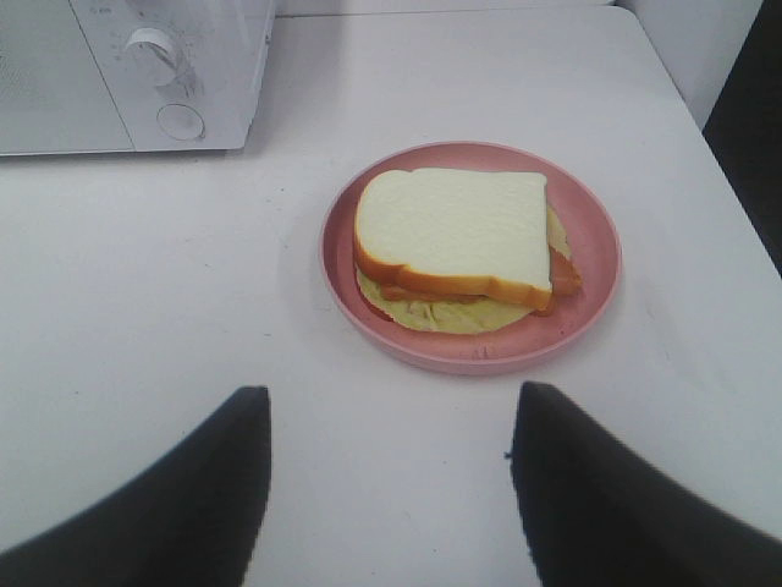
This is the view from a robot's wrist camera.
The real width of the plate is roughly 8.1 inches.
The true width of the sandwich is 6.0 inches.
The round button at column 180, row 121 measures 1.4 inches across.
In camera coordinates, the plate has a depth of 16.0 inches.
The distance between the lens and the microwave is 18.2 inches.
